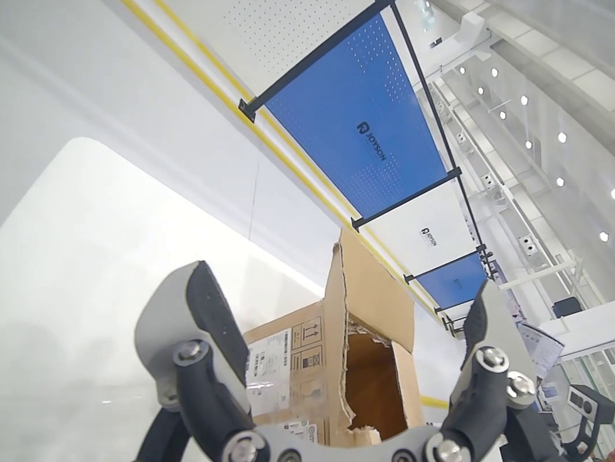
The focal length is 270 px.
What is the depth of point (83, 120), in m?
0.927
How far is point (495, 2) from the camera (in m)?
7.991
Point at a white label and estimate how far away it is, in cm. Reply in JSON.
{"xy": [268, 363], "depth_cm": 35.8}
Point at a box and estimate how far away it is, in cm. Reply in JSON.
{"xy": [362, 335], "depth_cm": 47.5}
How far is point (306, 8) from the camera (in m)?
1.465
